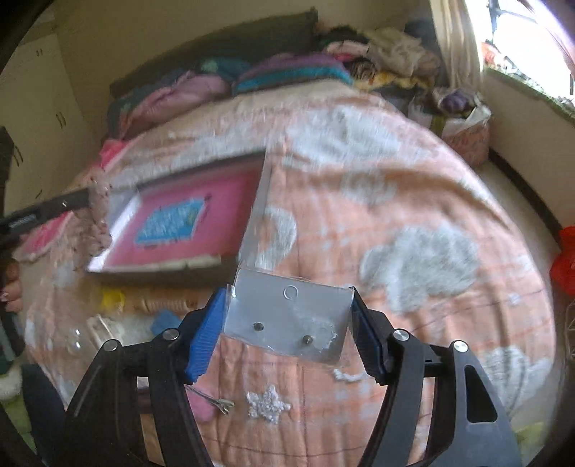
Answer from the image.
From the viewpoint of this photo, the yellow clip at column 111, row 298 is 21.3 cm away.
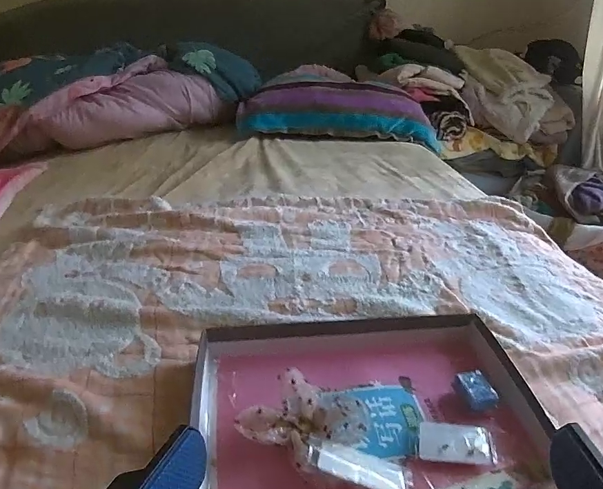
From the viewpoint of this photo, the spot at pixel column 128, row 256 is 59.9 cm away.
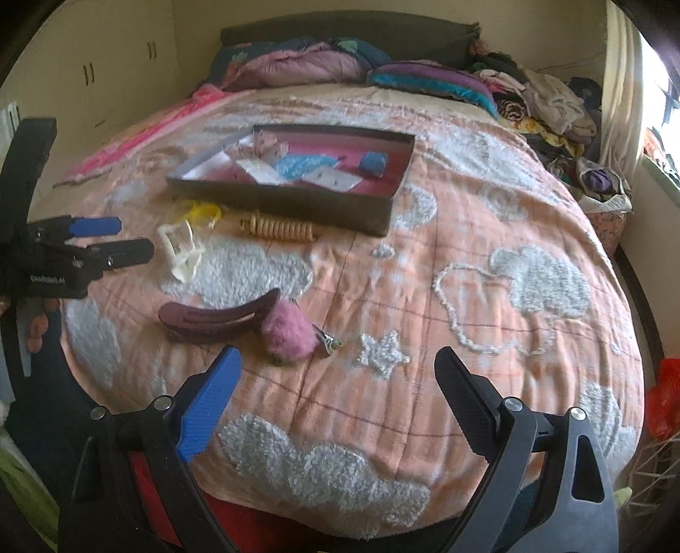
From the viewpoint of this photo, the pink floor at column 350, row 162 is 34.8 cm away.
